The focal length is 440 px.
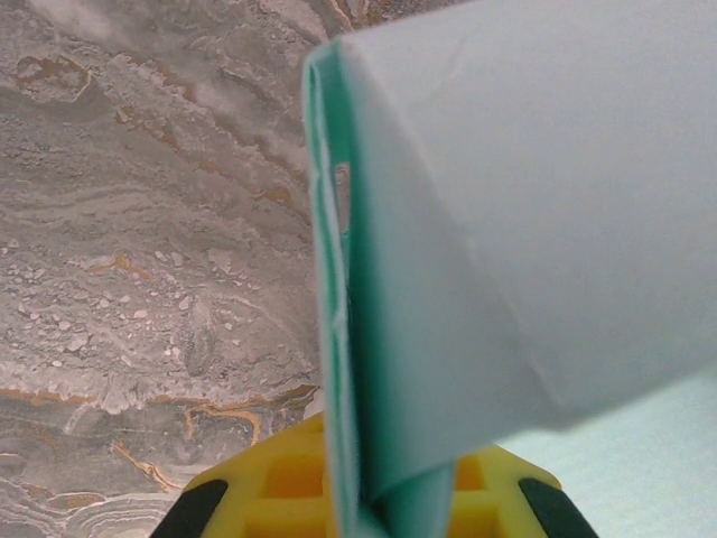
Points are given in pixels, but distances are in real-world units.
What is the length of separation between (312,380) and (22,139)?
136 millimetres

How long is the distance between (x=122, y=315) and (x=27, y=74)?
8.9 cm

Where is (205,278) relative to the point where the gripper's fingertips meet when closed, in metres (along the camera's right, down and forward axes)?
(-0.062, -0.032, 0.076)

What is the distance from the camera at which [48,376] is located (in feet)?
0.50

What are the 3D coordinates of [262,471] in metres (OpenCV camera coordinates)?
(-0.015, 0.030, 0.065)

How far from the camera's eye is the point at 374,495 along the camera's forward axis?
0.06 metres

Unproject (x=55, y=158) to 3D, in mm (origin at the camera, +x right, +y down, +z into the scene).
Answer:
(-108, -39, 153)

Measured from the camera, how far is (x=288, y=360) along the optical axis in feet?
0.59

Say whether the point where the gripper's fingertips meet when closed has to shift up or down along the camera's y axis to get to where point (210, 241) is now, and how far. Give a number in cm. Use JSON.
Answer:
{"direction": "up", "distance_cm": 4.6}

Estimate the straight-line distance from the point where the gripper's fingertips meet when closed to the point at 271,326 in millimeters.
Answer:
93

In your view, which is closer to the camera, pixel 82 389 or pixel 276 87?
pixel 82 389

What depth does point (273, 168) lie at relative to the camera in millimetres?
177

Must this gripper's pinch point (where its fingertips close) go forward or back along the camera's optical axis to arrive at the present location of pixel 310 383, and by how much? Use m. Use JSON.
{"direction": "forward", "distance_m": 0.089}

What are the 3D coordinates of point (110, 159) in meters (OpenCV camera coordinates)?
(-0.092, -0.040, 0.158)

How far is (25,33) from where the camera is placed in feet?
0.49

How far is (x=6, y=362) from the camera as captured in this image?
149 mm

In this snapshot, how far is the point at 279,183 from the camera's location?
17.7 cm

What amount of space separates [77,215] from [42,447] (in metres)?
0.08

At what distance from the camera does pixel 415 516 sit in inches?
2.22

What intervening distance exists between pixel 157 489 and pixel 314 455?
0.13m

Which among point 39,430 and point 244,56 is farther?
point 244,56

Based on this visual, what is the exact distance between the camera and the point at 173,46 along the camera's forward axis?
16.4cm

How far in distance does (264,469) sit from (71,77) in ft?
0.52

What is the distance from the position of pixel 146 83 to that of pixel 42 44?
0.03m
